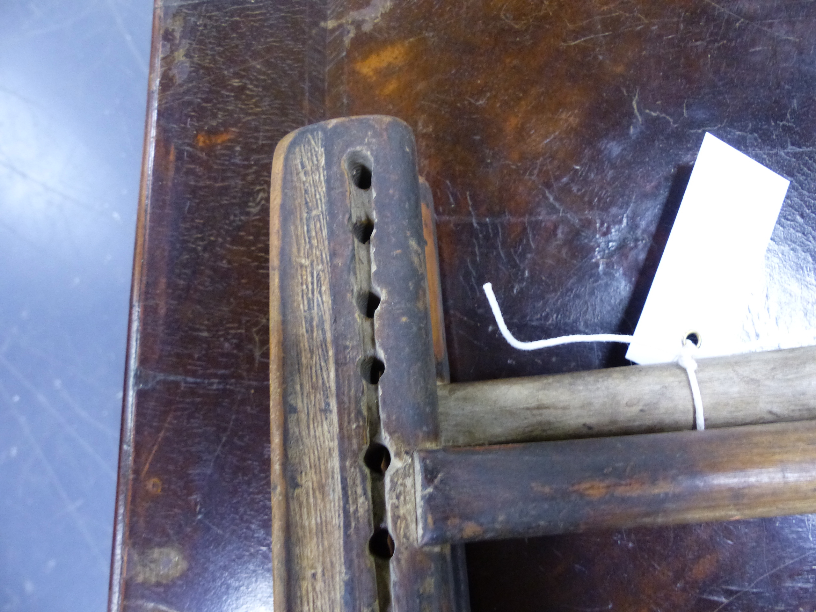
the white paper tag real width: 0.03 metres
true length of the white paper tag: 0.07 metres
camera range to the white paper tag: 0.24 metres
